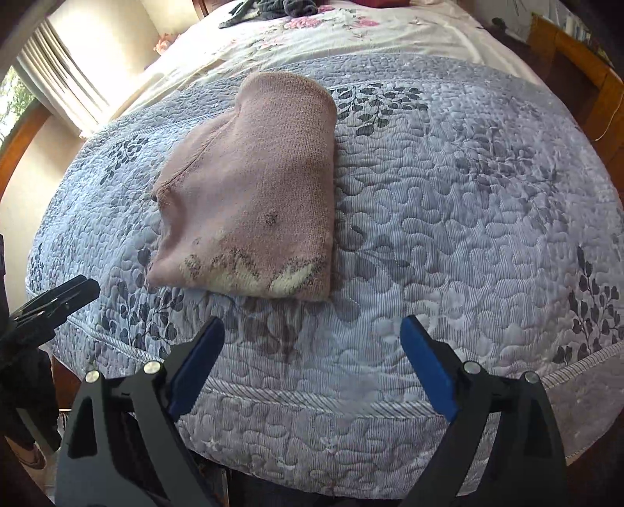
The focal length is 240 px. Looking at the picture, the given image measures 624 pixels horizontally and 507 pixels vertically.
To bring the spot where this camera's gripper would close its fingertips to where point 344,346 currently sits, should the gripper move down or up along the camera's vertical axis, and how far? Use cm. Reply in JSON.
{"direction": "down", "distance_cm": 4.5}

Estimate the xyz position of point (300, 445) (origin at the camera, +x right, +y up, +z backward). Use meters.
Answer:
(-0.012, -0.186, -0.180)

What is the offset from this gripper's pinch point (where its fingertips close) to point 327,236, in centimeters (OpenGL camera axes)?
(1.1, 5.4, -7.7)

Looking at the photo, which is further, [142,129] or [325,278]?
[142,129]

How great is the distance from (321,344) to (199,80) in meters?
0.788

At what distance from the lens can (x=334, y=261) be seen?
0.230m

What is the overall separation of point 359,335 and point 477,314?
11.6 cm

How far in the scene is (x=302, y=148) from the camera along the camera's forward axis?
0.684 ft

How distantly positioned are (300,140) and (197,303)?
20.9 centimetres

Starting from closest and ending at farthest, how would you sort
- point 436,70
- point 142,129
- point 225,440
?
point 225,440 < point 436,70 < point 142,129

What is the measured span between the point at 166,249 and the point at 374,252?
0.235 meters

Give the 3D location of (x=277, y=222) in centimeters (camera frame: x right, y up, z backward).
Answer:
(-3.2, 3.0, -21.3)

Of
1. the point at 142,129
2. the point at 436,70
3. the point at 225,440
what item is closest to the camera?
the point at 225,440

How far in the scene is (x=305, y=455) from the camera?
0.573 feet

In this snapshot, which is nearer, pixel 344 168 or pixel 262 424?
pixel 262 424

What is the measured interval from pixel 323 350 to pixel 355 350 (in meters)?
0.030

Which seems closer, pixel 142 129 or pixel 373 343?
pixel 373 343

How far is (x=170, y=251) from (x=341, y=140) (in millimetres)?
260

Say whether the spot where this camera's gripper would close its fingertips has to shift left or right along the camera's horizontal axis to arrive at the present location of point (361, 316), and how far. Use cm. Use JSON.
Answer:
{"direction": "right", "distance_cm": 4.3}

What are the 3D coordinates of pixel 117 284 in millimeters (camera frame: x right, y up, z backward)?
(-301, -43, -277)

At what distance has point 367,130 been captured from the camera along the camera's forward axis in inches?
11.41

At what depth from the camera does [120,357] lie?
0.245 m

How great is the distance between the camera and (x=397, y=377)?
0.181 m

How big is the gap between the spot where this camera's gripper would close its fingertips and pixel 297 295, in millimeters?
73

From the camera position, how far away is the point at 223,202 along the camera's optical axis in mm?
230

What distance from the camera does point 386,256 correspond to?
0.716 ft

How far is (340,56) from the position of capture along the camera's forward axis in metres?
0.423
